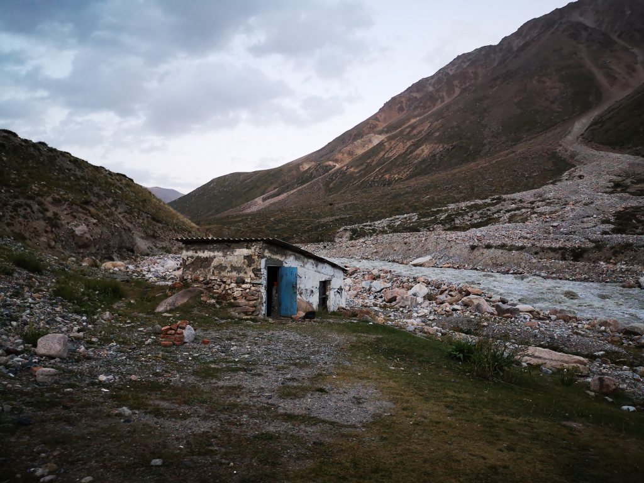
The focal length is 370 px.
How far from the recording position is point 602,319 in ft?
52.2

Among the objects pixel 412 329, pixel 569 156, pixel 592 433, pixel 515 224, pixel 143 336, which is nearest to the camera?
pixel 592 433

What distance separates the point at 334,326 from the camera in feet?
45.9

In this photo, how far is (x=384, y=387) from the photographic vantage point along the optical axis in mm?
7941

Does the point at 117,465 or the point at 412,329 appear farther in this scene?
the point at 412,329

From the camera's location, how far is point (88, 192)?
28562mm

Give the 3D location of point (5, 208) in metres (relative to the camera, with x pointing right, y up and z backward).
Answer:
(-16.36, 1.71, -19.09)

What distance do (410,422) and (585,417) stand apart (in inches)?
151

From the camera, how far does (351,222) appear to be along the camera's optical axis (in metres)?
54.8

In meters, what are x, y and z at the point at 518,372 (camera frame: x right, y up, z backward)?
(5.32, -3.55, -10.01)

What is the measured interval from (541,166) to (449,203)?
75.1ft

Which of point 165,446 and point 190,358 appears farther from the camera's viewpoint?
point 190,358

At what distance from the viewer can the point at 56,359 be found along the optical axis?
272 inches

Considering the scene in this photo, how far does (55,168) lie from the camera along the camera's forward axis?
28609 millimetres

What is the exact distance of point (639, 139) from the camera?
66.0 metres

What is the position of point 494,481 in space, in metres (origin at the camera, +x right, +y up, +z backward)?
(2.11, -2.93, -4.51)

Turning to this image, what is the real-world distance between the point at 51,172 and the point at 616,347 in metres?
35.2

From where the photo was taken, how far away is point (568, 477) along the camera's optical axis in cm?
480

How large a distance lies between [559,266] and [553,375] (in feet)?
57.6

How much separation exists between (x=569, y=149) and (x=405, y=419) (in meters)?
83.3

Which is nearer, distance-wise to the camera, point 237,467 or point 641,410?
point 237,467

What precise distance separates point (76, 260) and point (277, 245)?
1154 centimetres

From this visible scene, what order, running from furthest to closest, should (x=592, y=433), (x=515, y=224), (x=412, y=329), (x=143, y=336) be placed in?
(x=515, y=224), (x=412, y=329), (x=143, y=336), (x=592, y=433)
